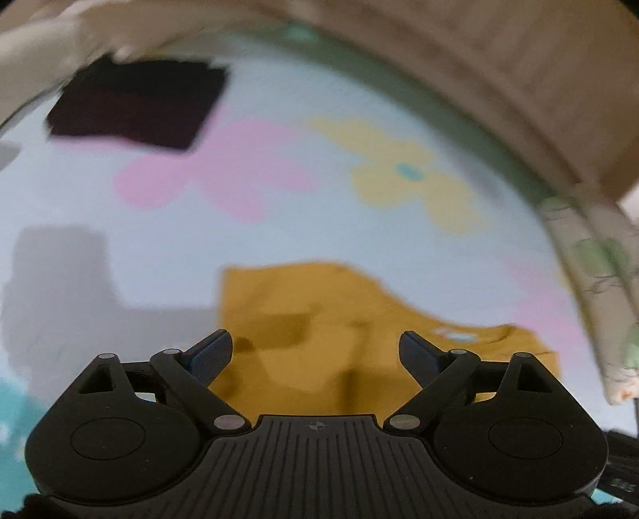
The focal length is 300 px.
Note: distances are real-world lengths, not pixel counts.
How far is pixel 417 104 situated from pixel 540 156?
601mm

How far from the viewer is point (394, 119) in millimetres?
563

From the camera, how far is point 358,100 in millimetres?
541

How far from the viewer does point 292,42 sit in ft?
2.164

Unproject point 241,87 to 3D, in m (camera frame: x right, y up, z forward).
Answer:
(-0.117, 0.284, 0.394)

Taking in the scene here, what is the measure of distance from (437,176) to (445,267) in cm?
22.8

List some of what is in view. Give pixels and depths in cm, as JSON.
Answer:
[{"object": "flower-print mat", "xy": [192, 240], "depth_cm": 21.9}]

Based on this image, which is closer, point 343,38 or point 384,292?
point 384,292

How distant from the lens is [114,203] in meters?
0.205

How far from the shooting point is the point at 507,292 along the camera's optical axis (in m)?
0.379

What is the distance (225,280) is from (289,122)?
0.274 m

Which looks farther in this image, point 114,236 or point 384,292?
point 384,292

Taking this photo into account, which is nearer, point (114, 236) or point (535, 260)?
point (114, 236)

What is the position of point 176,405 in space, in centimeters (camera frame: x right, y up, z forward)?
(-3.9, -3.8, 7.1)

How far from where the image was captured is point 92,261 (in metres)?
0.171

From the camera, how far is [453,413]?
0.061 meters

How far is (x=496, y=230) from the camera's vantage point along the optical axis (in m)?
0.480

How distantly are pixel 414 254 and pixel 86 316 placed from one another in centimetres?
32.1
